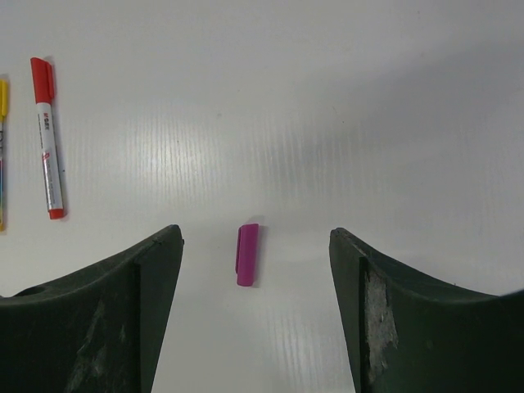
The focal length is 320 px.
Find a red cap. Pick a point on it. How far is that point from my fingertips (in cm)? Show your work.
Where the fingertips would meet: pixel (261, 230), depth ~ 14.9 cm
Red cap: pixel (42, 70), depth ~ 27.5 cm
Ahead = object depth - fingertip depth = 27.5 - 14.9 = 12.6 cm
Right of the fingertips ~ -19.2 cm
Down from the fingertips ~ -12.4 cm
Distance = sqrt(ahead**2 + right**2 + down**2) = sqrt(12.6**2 + (-19.2)**2 + (-12.4)**2) = 26.1 cm
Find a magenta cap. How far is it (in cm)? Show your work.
Position in the image: (248, 232)
Edge pixels: (244, 286), (248, 225)
Span in the image = sqrt((248 - 244)**2 + (286 - 225)**2) = 61 px
Actual span ~ 4.1 cm
Distance = focal length * actual span / span in the image = 320 * 4.1 / 61 = 21.5 cm
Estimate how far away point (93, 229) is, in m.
0.257
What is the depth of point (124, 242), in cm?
24.9
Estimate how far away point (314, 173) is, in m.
0.215
